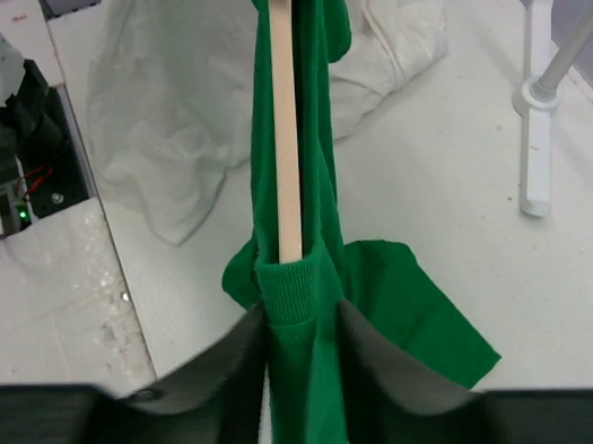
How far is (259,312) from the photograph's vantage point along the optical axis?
0.129 meters

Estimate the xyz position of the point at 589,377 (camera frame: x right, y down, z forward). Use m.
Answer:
(0.333, 0.177, 0.484)

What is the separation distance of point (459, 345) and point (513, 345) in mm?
66

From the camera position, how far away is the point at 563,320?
0.510 meters

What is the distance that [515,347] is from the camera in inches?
19.71

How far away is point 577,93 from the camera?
0.634m

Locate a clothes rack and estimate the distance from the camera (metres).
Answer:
(534,157), 0.574 metres

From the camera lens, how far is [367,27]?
0.627 m

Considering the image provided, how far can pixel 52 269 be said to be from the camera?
1.812 ft

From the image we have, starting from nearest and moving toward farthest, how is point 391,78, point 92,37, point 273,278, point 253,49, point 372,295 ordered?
point 273,278 → point 372,295 → point 253,49 → point 391,78 → point 92,37

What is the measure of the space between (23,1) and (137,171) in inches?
16.05

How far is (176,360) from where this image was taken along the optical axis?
509 mm

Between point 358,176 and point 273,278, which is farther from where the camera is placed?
point 358,176

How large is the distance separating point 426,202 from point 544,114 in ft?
0.684

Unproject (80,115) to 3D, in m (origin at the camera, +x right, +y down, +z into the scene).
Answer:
(-0.309, -0.152, 0.646)

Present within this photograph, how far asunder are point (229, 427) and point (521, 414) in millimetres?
52

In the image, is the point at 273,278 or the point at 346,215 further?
the point at 346,215

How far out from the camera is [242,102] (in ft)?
1.837
